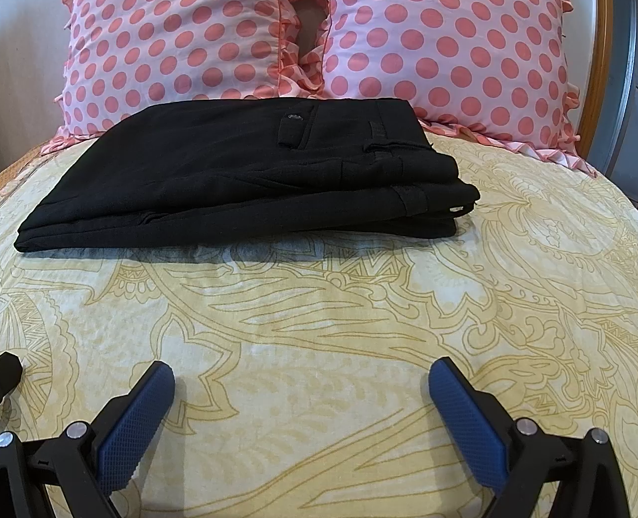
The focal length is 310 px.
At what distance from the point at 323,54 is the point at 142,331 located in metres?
0.437

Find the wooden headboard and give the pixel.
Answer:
[601, 53]

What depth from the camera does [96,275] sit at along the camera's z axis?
14.3cm

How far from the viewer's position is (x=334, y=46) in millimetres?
357

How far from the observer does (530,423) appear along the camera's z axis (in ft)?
0.196

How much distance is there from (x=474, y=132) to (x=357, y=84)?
16.5cm

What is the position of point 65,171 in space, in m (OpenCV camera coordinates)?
(-0.314, -0.116, 0.274)

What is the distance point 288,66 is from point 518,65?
0.321 metres

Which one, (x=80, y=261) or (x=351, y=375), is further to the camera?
(x=80, y=261)

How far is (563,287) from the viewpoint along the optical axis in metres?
0.142

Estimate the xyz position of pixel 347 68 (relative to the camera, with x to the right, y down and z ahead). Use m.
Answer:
(0.041, -0.254, 0.349)

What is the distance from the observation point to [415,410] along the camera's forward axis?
0.314 ft

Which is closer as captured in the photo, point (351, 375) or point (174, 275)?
point (351, 375)

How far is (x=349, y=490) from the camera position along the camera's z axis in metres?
0.075

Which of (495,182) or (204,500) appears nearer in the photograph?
(204,500)

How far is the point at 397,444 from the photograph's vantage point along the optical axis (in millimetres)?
86

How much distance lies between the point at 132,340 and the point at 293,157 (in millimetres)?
144

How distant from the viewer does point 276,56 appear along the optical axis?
0.362 meters
